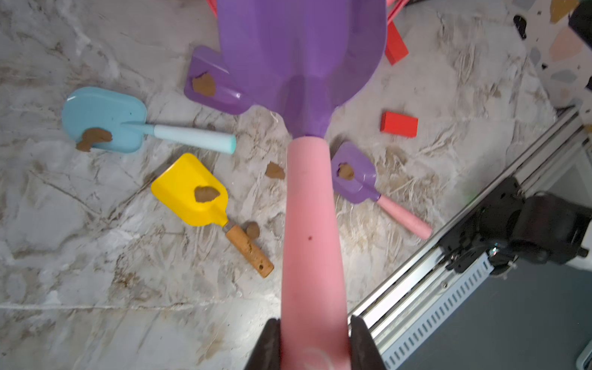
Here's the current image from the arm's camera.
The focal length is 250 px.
The point at column 58, row 13 lies at roughly 343 millimetres from the camera.
The point at column 570, row 256 lies at roughly 289 millimetres from the camera.
The point at column 318, row 72 lies at roughly 109 millimetres from the camera.
The point at column 449, row 86 lies at roughly 431 millimetres from the camera.
The point at column 129, row 87 lies at roughly 355 millimetres from the camera.
The point at column 399, row 179 lies at roughly 416 millimetres from the camera.
Looking through the camera, the point at column 149, row 258 is about 358 millimetres away.
Straight-line distance, the point at column 129, row 87 to the point at column 58, row 13: 110 millimetres.
